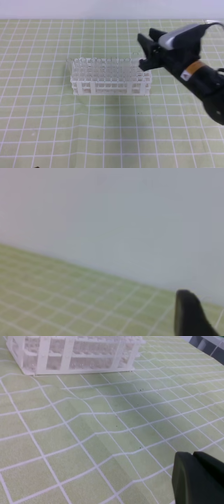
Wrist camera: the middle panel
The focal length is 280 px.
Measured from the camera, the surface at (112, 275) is 69 cm away.
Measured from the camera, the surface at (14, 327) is 51 cm away.
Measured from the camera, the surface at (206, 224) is 54 cm away.
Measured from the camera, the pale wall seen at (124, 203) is 62 cm away.
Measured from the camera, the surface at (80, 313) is 54 cm away.
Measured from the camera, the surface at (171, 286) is 63 cm away.
